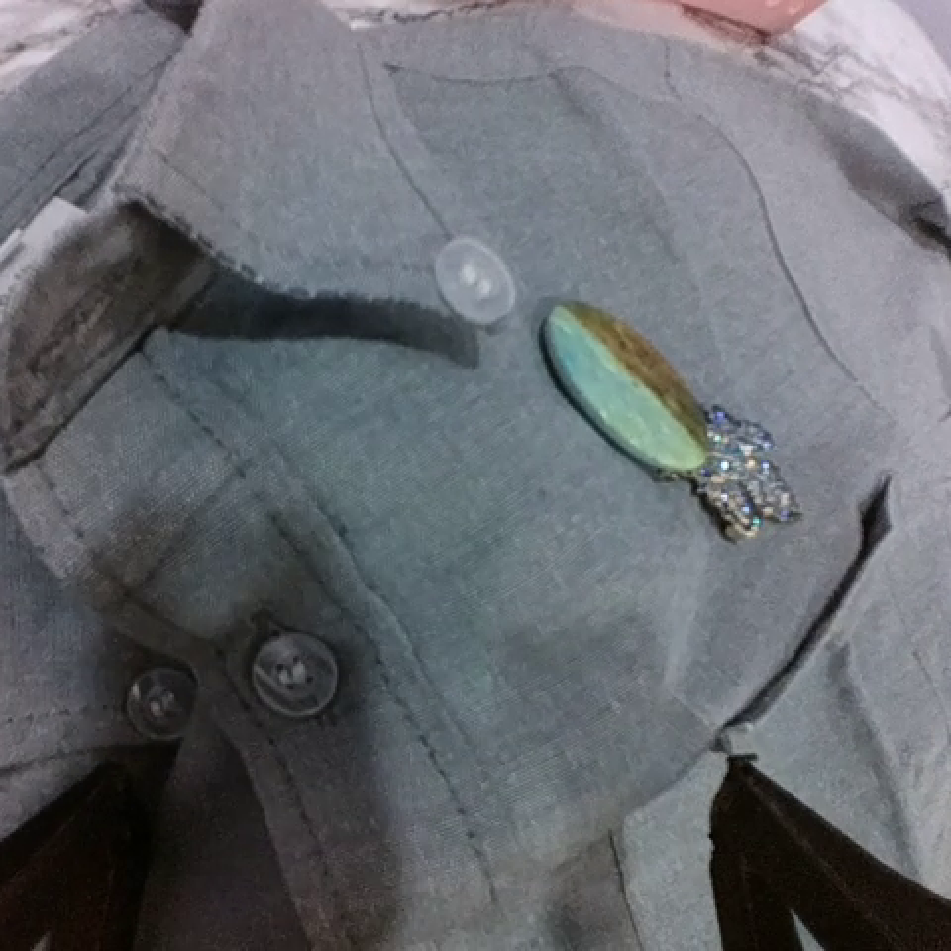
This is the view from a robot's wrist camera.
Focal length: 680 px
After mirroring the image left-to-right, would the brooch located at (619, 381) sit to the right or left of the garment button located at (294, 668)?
left
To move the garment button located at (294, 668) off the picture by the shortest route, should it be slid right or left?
left
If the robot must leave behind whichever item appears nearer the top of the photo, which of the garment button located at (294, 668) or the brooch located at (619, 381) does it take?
the garment button
